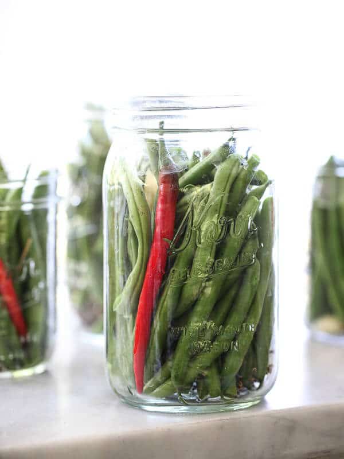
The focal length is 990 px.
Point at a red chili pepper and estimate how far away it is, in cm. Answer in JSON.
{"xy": [154, 270], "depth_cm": 53.0}
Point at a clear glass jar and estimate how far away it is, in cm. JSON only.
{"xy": [190, 257], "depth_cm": 52.6}
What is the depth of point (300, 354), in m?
0.68
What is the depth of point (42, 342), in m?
0.62
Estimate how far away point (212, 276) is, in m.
0.53
